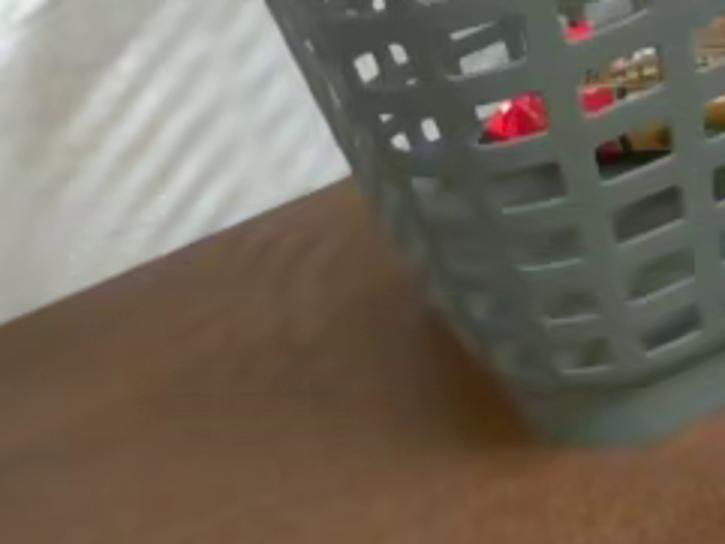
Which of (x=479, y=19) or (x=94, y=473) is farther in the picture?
(x=94, y=473)

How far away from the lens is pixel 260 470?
40.9cm

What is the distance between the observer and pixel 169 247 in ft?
2.043

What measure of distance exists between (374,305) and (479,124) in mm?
233

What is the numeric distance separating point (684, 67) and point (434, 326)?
217mm

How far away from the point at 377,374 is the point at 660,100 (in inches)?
8.32

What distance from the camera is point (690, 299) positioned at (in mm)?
308

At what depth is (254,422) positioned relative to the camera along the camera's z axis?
1.440 ft

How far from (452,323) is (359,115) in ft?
0.363

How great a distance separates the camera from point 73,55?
0.563 meters

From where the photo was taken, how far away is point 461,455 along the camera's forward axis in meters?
0.376

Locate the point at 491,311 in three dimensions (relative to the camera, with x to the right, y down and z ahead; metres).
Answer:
(0.042, 0.013, 0.319)

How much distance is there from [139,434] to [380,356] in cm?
12.1

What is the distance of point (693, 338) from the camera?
0.318 metres

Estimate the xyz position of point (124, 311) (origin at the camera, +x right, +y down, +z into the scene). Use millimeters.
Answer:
(-140, 23, 577)

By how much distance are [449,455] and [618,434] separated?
2.61 inches

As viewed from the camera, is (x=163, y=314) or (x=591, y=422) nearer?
(x=591, y=422)

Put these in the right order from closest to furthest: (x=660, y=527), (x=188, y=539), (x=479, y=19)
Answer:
(x=479, y=19)
(x=660, y=527)
(x=188, y=539)

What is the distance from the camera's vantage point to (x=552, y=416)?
35.3 centimetres

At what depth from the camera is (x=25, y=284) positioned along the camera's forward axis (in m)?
0.610

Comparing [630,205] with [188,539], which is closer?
[630,205]

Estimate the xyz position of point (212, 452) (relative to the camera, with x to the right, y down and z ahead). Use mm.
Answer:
(-66, 79, 432)

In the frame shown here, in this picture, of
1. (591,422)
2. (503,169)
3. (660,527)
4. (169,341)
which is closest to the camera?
(503,169)
